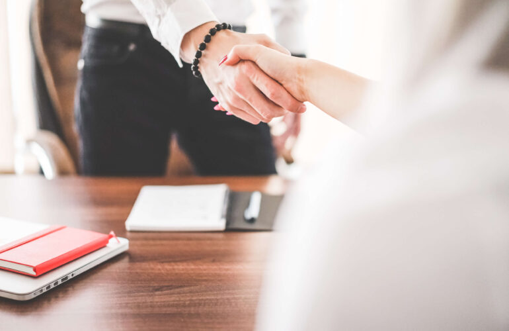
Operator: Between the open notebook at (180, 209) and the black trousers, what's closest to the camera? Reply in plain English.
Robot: The open notebook is in front.
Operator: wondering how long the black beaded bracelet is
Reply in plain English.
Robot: Around 0.081 metres long.
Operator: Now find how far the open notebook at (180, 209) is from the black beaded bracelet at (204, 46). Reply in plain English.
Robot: The distance is about 0.241 metres.
